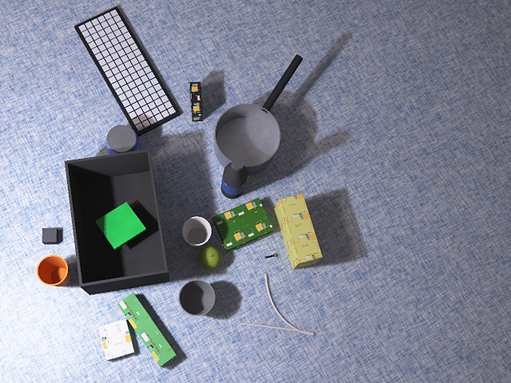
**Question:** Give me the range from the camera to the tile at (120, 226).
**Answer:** 1.78 meters

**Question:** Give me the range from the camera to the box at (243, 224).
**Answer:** 1.84 meters

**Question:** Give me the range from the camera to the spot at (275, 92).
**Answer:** 1.86 meters

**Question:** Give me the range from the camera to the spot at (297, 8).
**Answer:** 2.04 meters

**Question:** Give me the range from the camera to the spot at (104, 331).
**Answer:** 1.75 meters

